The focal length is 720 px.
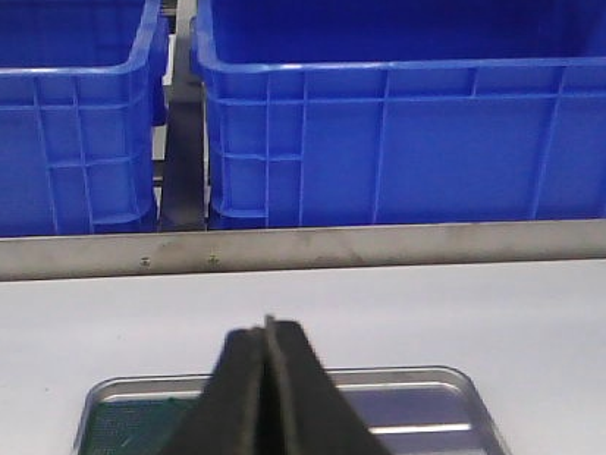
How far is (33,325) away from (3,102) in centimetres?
16.7

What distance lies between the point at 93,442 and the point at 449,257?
34.7 cm

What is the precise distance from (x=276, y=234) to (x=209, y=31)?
0.183m

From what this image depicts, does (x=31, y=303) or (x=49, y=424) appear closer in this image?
(x=49, y=424)

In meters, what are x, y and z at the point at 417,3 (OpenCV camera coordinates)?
(0.132, -0.259, 0.835)

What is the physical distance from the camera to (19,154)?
55.1 cm

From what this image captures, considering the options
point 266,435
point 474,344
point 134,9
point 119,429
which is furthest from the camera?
point 134,9

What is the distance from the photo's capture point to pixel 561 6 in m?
0.838

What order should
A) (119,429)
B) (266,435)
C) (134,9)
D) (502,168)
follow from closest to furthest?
(266,435) → (119,429) → (502,168) → (134,9)

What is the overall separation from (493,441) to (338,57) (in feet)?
1.793

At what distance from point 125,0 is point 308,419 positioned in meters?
0.781

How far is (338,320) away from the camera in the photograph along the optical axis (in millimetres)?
544

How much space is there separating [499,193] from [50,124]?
37.2cm

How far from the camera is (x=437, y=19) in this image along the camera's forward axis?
33.41 inches

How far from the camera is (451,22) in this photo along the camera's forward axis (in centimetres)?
85.2

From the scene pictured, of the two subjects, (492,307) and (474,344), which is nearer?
(474,344)

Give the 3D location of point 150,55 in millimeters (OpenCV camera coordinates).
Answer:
(-123, -139, 570)

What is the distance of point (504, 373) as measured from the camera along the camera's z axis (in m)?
0.493

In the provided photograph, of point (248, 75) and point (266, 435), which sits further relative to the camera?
point (248, 75)

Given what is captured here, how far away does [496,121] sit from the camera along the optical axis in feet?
1.927

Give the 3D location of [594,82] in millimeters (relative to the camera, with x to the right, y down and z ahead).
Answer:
(226, -113, 578)

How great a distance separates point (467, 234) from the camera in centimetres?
63.1

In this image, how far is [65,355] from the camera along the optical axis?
0.494 metres
